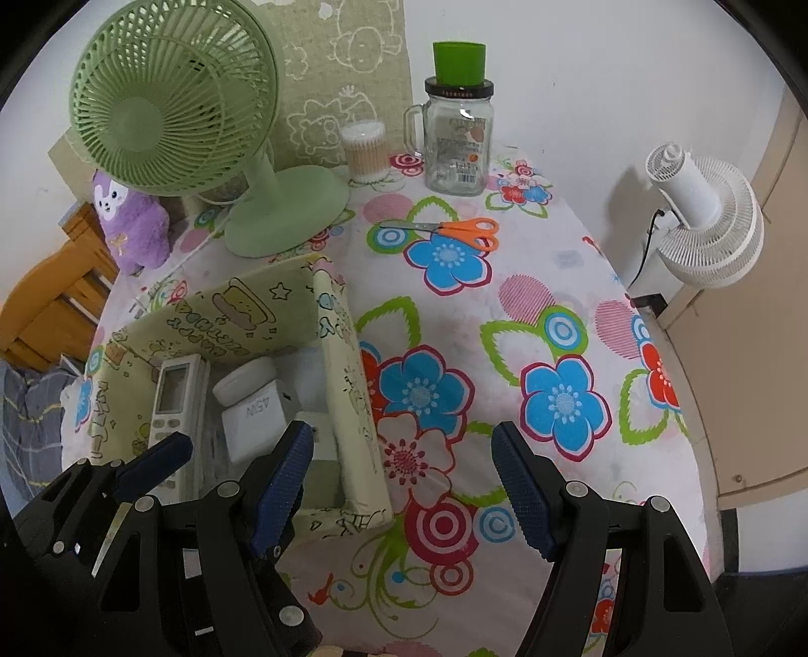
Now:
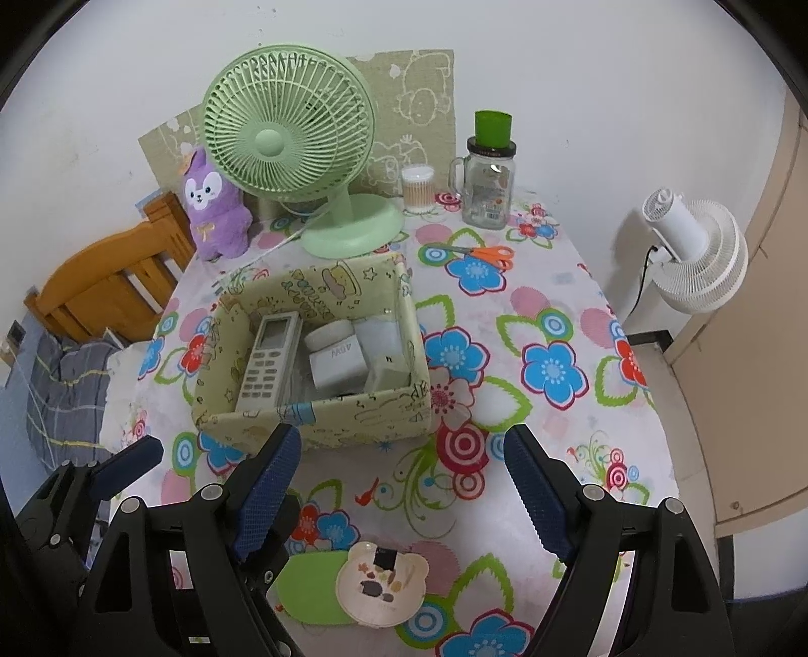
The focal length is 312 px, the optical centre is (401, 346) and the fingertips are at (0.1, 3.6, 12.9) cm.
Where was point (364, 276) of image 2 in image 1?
[274, 296]
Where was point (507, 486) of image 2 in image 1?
[504, 574]
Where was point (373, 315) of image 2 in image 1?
[304, 343]
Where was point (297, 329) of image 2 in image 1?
[202, 378]
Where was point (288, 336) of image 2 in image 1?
[187, 394]
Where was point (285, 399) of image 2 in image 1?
[197, 479]
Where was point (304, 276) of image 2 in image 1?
[192, 308]
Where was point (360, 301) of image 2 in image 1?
[277, 329]
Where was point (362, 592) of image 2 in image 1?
out of view
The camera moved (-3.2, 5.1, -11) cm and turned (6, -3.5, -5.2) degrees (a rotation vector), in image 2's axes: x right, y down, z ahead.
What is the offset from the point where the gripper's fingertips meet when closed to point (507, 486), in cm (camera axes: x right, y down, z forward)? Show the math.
Same point in image 1: (504, 574)
Lens distortion: too large to triangulate
Estimated depth ≈ 25.0 cm
Right of the camera ≈ 9.6 cm
Down from the camera ≈ 12.7 cm
Offset = (right, down, depth) - fingertips = (9.6, 12.7, 25.0) - (0.1, 3.6, 12.9) = (9.5, 9.1, 12.1) cm
Between the fingers? no
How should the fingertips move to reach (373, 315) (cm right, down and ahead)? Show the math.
Same point in image 1: (304, 343)
Lens distortion: small
Corrected for the turn = (304, 343) rotated by (-6, 3.5, 5.2) degrees = (323, 368)
Shift in y = 368 - 315 = 53 px
Pixels from centre = 368 - 346 = 22 px
Depth = (focal length × move down - pixels from centre × move ahead) / shift = (312 × 5.1 - 22 × (-11)) / 53 = (1591.2 - (-242)) / 53 = 1833.2 / 53 = 34.6 cm
Right of the camera = (x - centre x) × depth / focal length = (373 - 401) × 34.6 / 312 = -3.1 cm
Down from the camera = (y - centre y) × depth / focal length = (315 - 346) × 34.6 / 312 = -3.4 cm
Offset = (right, down, depth) - fingertips = (-3.1, -3.4, 34.6) - (0.1, 3.6, 12.9) = (-3.2, -7.0, 21.7) cm
Between the fingers? no
